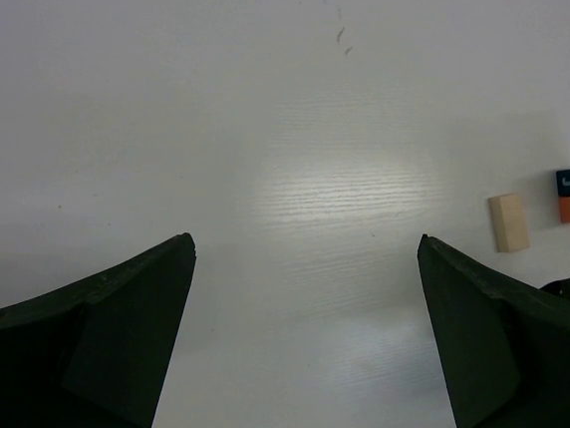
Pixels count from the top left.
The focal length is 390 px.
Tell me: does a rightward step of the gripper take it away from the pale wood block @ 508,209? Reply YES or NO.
NO.

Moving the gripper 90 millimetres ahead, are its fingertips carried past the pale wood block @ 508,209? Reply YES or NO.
NO.

